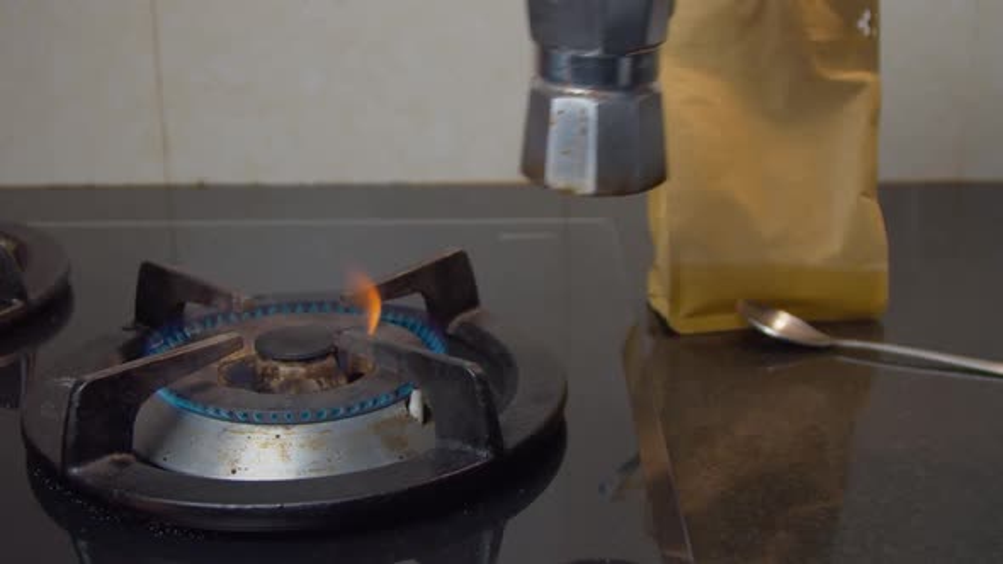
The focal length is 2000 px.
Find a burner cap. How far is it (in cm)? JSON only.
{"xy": [296, 344], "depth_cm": 81.8}
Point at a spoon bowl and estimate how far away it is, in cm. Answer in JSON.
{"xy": [784, 325], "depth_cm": 92.8}
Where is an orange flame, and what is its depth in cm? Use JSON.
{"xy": [366, 299], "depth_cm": 88.0}
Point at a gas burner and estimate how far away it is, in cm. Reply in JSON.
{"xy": [293, 405], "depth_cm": 77.3}
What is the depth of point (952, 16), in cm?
110.3
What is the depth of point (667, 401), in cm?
86.7
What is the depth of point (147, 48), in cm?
111.5
